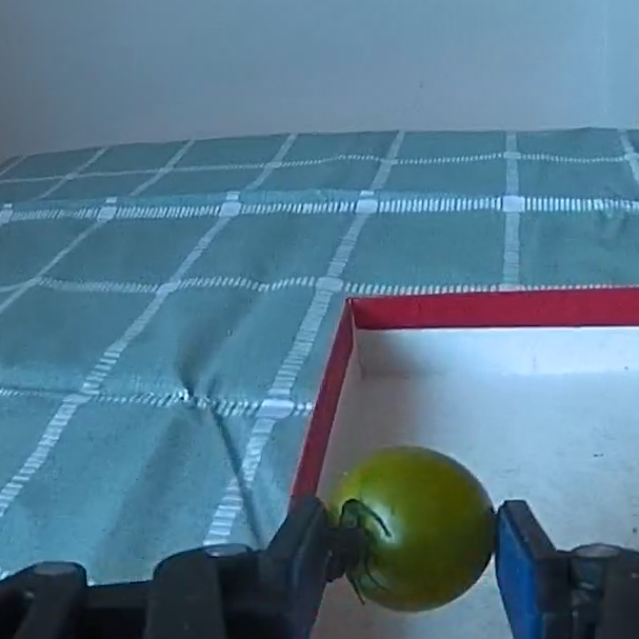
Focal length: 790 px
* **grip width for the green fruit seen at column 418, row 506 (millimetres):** 24
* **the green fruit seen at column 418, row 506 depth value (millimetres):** 130
